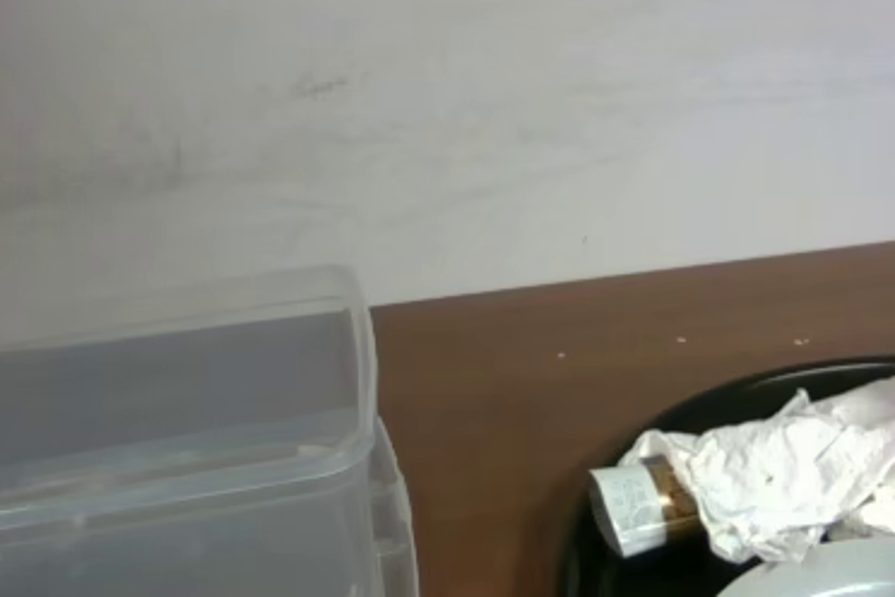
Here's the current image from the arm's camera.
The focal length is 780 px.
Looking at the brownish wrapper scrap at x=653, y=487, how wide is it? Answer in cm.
3.7

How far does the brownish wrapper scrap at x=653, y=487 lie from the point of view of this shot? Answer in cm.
33.2

